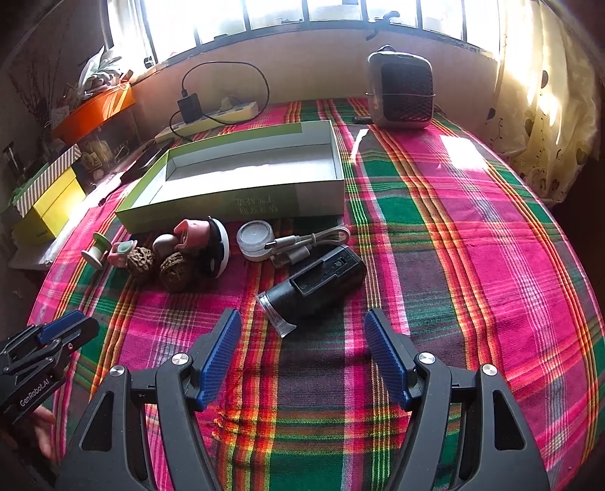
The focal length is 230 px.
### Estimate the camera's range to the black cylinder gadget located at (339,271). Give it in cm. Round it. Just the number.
14

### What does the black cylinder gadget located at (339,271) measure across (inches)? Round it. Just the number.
1

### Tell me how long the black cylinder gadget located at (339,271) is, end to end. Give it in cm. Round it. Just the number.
7

